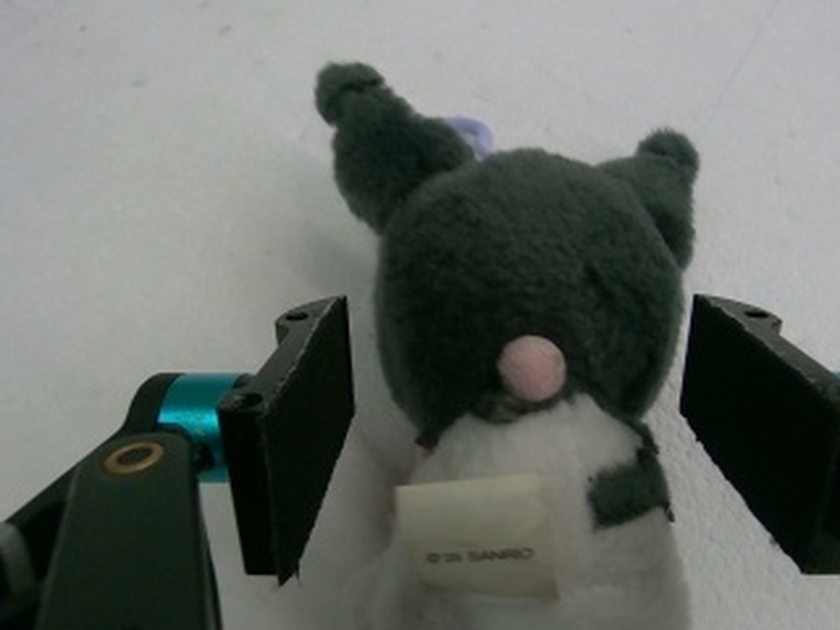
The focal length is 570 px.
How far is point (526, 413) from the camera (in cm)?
8.7
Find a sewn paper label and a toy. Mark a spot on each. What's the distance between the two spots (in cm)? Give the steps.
Sewn paper label: at (473, 521), depth ≈ 7.1 cm
Toy: at (534, 255), depth ≈ 9.1 cm
Offset across the image ≈ 3.6 cm
Depth offset = 9.1 − 7.1 = 2.0 cm
Total distance = √(offset across the image² + depth offset²) = √(3.6² + 2.0²) = 4.1 cm
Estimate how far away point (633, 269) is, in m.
0.094
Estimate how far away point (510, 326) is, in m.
0.090
